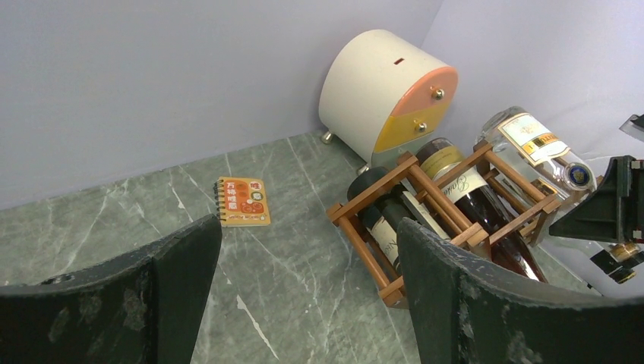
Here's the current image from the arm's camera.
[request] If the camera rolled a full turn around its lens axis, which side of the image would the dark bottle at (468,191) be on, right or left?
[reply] right
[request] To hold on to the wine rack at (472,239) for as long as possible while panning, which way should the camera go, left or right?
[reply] right
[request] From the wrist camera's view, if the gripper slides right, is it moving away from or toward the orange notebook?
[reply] away from
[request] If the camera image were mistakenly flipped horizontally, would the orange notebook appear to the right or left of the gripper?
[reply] right
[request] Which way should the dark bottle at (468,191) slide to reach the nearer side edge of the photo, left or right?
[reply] right
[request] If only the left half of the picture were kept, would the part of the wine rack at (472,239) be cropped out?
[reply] yes
